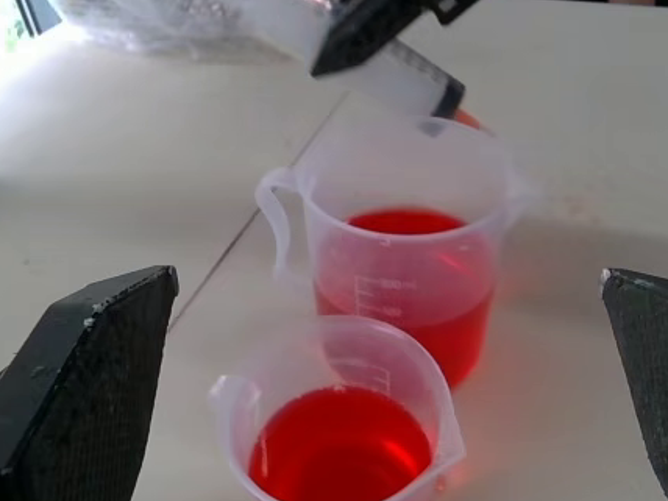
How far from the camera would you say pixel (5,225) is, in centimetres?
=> 41.0
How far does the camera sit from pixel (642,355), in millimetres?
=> 88
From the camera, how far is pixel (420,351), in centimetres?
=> 21.7
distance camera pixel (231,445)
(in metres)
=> 0.205
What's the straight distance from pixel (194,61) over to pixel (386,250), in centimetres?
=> 42.0
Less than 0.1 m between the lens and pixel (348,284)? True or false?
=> false
